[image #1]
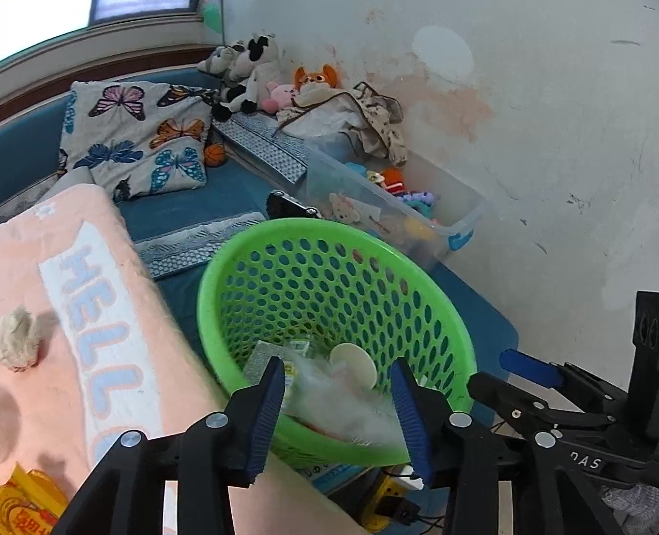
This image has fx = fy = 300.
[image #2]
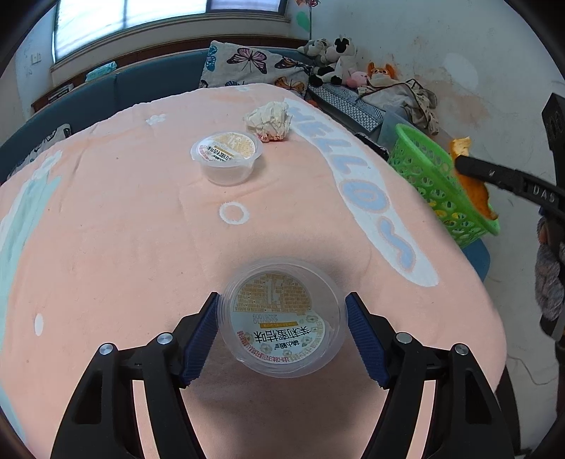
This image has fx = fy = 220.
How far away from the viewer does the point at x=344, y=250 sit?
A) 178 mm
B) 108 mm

A)

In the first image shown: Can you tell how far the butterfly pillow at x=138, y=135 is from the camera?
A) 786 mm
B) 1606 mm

A)

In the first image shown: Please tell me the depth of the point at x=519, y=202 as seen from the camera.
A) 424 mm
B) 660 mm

B)

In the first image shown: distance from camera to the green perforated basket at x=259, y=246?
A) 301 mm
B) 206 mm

A)

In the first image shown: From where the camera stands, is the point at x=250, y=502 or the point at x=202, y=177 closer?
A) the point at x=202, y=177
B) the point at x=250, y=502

B)

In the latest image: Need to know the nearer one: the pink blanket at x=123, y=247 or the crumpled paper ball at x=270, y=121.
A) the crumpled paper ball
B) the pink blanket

B)

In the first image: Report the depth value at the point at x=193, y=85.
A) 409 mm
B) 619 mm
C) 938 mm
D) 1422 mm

C)

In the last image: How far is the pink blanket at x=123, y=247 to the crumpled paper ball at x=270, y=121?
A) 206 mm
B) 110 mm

A)

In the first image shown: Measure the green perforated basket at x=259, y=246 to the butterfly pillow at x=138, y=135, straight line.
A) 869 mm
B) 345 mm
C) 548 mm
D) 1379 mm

A)

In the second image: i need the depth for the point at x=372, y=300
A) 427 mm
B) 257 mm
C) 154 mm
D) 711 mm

C)

